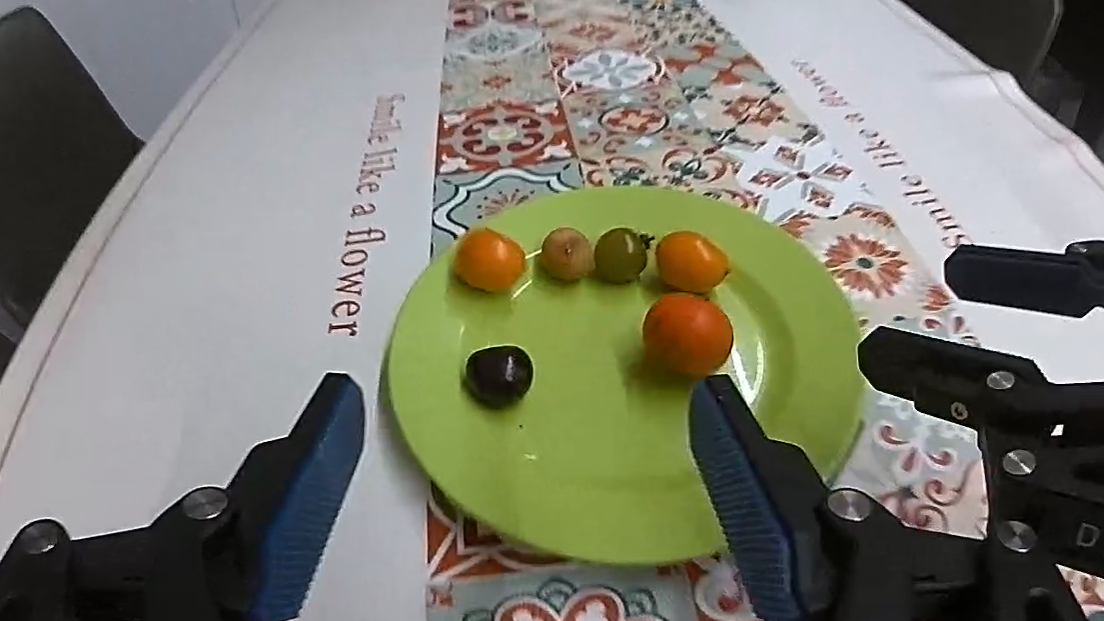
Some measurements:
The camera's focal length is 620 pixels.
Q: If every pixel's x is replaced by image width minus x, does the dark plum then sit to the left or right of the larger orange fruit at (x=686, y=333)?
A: Right
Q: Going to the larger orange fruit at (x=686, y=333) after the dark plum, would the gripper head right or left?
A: Right
